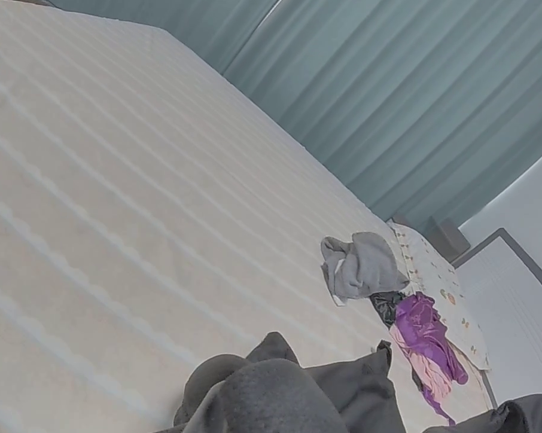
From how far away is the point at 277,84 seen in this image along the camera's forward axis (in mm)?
1644

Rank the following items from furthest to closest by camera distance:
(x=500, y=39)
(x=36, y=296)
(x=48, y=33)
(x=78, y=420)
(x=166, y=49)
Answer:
(x=500, y=39) > (x=166, y=49) > (x=48, y=33) > (x=36, y=296) > (x=78, y=420)

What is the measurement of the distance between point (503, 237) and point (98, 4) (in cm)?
272.7

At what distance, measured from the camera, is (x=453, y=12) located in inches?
51.68

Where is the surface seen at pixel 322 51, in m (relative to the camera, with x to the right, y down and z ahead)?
(0.282, -0.876, 1.534)

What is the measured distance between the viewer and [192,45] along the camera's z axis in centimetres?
161.8

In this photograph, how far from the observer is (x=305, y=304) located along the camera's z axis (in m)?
0.547

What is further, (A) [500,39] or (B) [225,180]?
(A) [500,39]

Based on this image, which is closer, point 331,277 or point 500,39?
point 331,277

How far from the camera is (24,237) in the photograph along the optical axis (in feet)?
0.867

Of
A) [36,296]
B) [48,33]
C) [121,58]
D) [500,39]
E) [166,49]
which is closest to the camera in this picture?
[36,296]

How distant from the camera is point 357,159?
5.777ft

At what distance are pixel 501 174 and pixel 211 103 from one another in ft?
5.697

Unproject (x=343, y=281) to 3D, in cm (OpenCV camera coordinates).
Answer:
(15.1, 13.3, 62.6)

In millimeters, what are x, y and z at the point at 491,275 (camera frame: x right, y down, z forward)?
(1071, 274, 1308)

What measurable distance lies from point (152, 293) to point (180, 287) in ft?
0.148

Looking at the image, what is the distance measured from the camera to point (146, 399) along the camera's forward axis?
252 mm

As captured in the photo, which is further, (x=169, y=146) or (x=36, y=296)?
(x=169, y=146)

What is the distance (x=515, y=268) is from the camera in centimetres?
121.5

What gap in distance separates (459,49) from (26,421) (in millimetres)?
1998

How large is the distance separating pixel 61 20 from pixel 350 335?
3.540 ft

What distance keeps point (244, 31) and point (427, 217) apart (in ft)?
5.098

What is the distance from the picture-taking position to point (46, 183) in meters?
0.326
